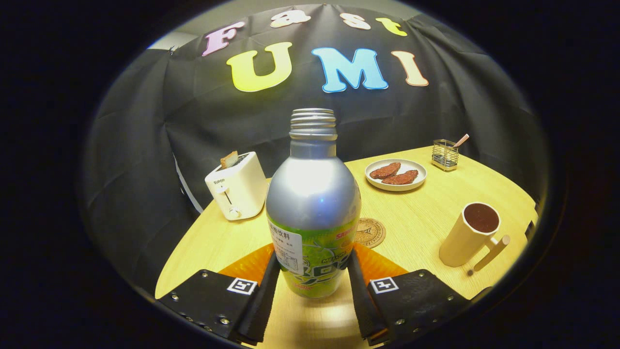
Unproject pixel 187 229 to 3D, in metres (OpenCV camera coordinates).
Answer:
(-0.667, 0.290, 0.595)

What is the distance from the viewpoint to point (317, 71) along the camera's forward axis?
1.779ft

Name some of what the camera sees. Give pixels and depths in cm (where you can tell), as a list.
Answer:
- coaster [370,232]: 27.8 cm
- small wire holder [445,155]
- cup [472,235]
- bottle [313,208]: 8.0 cm
- plate [396,174]: 47.5 cm
- toaster [237,186]: 34.8 cm

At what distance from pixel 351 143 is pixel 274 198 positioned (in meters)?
0.687

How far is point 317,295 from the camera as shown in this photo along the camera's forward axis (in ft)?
0.401

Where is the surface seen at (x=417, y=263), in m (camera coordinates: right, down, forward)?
(0.172, 0.158, 0.188)

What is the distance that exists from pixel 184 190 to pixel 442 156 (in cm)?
122.6

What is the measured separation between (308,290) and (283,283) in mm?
127

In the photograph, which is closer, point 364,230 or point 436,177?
point 364,230

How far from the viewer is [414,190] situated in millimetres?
377

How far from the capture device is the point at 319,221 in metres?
0.081

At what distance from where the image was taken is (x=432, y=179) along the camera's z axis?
1.326 feet

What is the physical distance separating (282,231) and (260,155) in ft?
2.113

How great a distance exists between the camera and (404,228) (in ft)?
0.886

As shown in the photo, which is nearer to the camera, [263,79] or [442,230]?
[442,230]

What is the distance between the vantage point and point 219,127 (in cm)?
58.5

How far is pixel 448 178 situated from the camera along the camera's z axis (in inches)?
15.25

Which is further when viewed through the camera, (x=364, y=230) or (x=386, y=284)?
(x=364, y=230)
